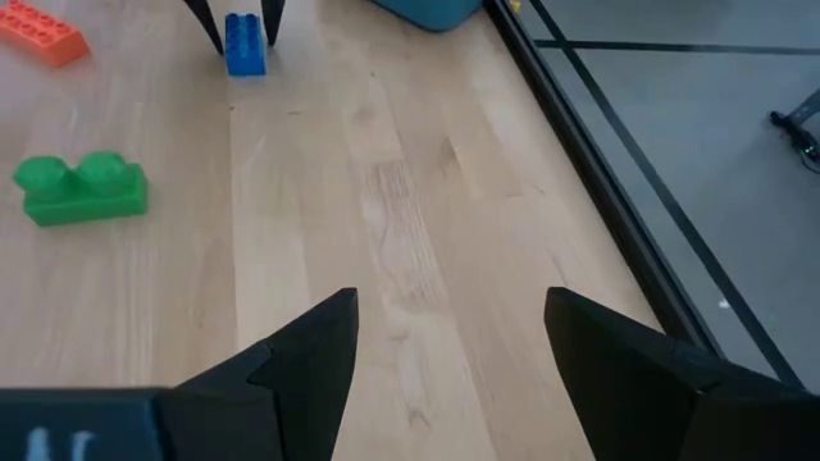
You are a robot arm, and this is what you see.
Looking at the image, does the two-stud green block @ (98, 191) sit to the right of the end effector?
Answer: No.
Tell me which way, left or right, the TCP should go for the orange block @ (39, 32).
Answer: left
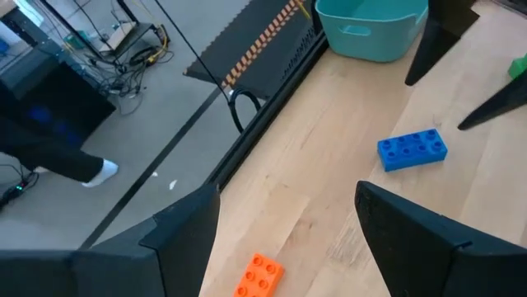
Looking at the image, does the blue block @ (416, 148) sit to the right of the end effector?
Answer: Yes.
